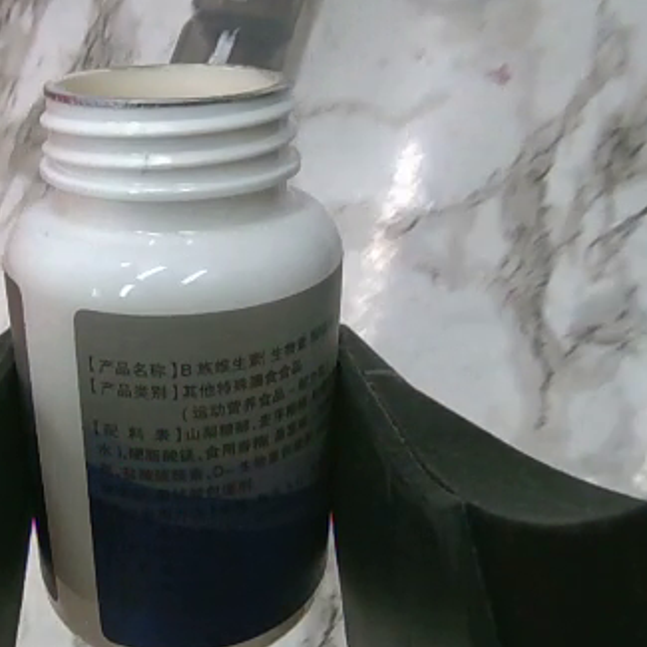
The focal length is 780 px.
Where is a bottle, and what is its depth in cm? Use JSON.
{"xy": [172, 273], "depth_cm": 9.6}
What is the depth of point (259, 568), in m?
0.111
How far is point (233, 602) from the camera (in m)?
0.111
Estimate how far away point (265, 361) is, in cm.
10.1
